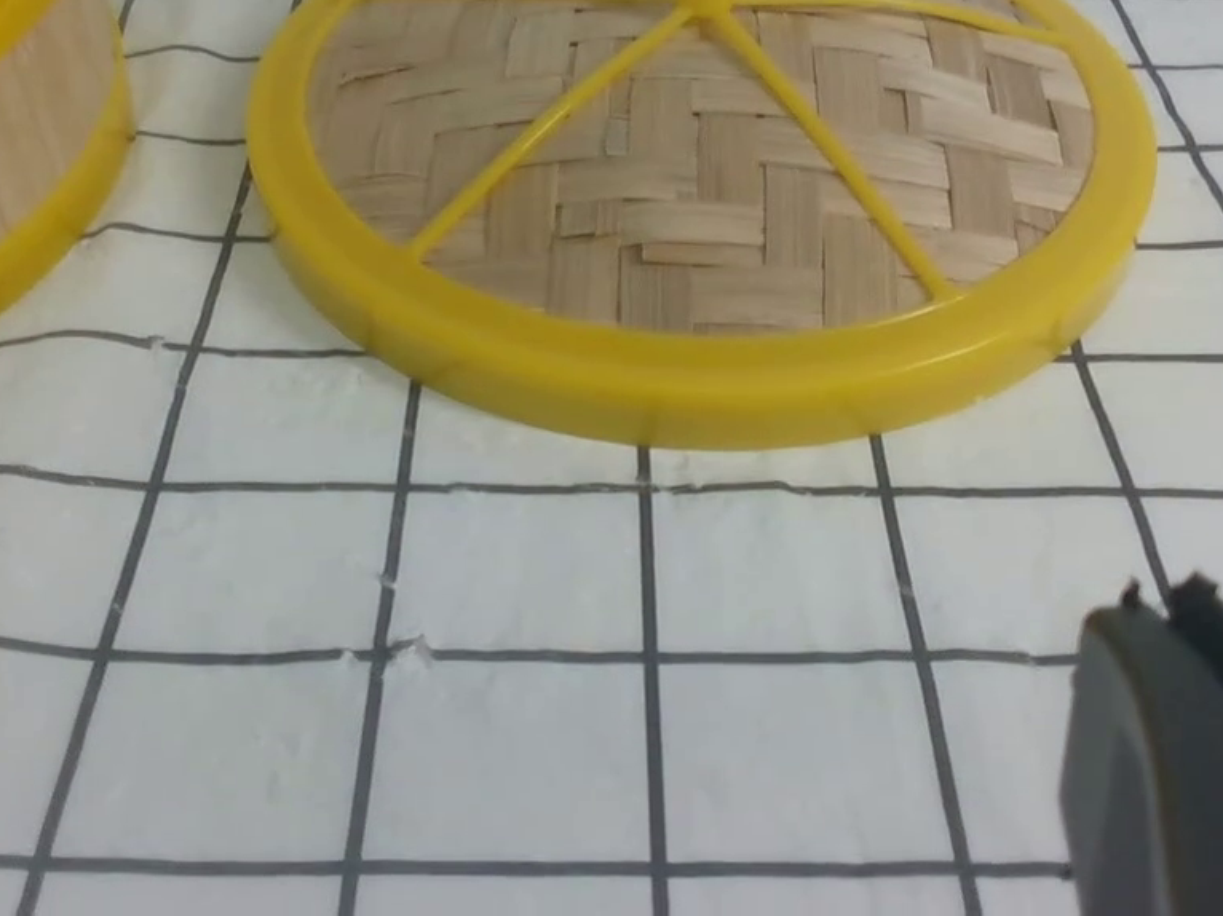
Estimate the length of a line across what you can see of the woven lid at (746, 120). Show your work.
Real size ≈ 18.7 cm
Edge pixels: (308, 120), (1092, 120)
Apparent size = 1092 - 308 = 784 px
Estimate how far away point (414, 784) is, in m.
0.24
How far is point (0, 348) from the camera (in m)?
0.32
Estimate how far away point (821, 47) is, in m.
0.35
